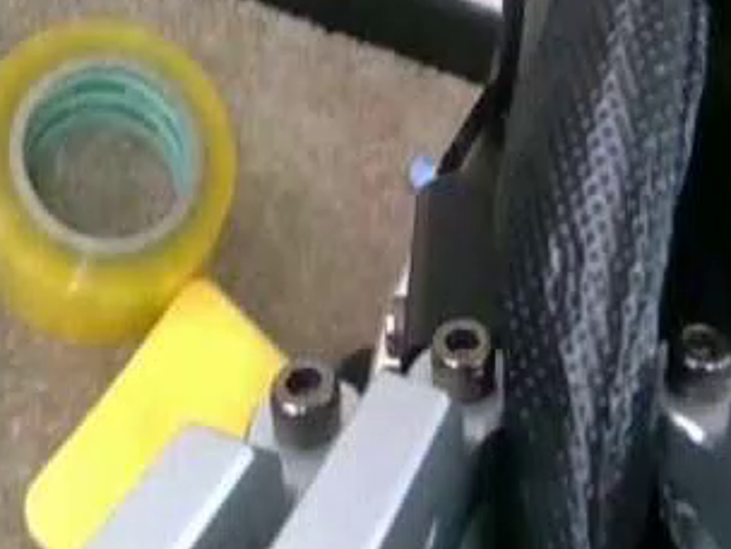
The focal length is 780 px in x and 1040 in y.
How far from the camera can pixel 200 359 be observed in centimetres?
39.2

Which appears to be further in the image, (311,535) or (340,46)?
(340,46)

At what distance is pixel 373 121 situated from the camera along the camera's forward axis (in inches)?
19.74

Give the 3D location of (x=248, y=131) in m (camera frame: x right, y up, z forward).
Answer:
(-0.068, 0.065, 0.472)

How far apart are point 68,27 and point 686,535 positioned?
39.0 cm

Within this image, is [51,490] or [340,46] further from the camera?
[340,46]

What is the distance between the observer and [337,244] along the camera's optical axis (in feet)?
1.530

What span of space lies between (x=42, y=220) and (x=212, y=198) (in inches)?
3.04

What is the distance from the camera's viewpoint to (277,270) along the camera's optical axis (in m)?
0.449

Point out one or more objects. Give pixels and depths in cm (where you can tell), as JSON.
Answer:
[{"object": "yellow tape roll", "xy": [107, 174], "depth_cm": 43.1}, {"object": "film", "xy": [604, 232]}]

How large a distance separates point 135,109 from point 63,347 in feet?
0.322

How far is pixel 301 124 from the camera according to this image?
0.485m

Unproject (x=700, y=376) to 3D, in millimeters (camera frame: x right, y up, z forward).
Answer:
(40, -9, 91)

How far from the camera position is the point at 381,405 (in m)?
0.082

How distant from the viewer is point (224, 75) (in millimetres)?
478

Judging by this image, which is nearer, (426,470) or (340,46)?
(426,470)

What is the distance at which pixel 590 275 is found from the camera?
0.286 ft
